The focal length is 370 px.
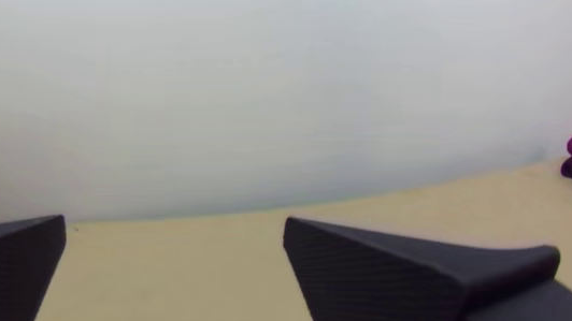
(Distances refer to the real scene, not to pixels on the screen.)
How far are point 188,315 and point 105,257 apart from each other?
17.8 cm

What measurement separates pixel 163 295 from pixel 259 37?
1.310ft

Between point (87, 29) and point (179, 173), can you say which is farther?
point (179, 173)

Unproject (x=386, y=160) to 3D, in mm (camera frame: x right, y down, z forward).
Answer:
(189, 2, 676)

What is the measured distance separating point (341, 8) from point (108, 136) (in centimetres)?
43.8

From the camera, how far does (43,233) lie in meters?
0.080

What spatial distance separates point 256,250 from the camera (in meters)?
0.481

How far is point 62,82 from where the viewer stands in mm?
490

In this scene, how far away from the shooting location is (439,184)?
67.0 centimetres

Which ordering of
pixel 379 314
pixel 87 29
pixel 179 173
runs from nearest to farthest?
pixel 379 314
pixel 87 29
pixel 179 173

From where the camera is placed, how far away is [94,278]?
394mm

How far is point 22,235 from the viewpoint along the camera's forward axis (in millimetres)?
68

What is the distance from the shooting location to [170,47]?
1.721ft

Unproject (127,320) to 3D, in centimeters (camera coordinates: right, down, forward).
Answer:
(-15.0, 16.8, 32.9)

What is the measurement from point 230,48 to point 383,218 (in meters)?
0.350

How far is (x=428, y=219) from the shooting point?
1.774ft

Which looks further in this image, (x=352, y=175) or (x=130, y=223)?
(x=352, y=175)

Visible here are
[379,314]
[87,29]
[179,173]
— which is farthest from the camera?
[179,173]

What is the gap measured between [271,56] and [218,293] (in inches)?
14.33

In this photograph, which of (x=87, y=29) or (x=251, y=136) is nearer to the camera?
(x=87, y=29)

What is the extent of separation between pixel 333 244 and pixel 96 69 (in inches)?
20.95

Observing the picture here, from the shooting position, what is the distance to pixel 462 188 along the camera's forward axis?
0.643 m

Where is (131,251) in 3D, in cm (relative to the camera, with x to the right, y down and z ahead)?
(-20.5, 12.9, 46.6)
